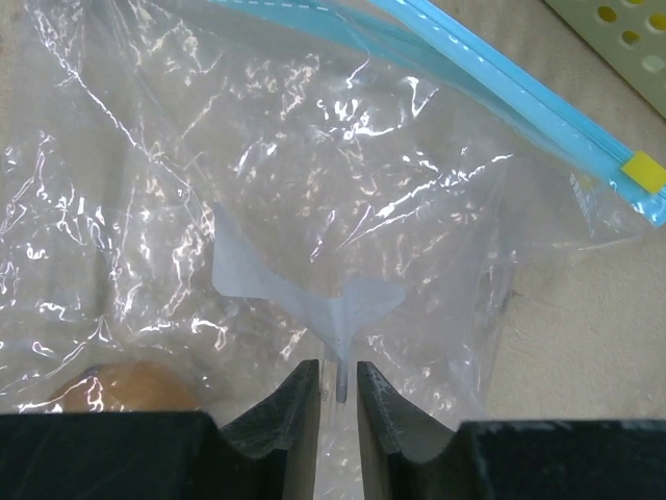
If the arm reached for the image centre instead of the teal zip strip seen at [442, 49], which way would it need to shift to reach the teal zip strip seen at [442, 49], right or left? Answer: right
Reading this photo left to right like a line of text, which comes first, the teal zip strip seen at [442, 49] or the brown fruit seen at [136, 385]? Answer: the brown fruit
